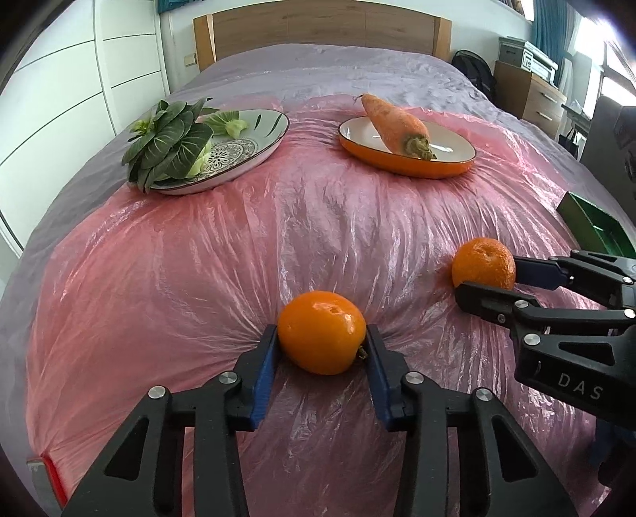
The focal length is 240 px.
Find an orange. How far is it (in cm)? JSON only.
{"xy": [321, 327], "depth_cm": 9.7}
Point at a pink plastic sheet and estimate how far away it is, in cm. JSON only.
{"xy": [158, 291], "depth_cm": 11.6}
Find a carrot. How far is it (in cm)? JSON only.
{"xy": [405, 135], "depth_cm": 20.3}
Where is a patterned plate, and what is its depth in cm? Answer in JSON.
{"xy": [226, 148], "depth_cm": 27.1}
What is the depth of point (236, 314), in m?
0.116
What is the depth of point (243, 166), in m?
0.200
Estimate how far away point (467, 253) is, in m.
0.125
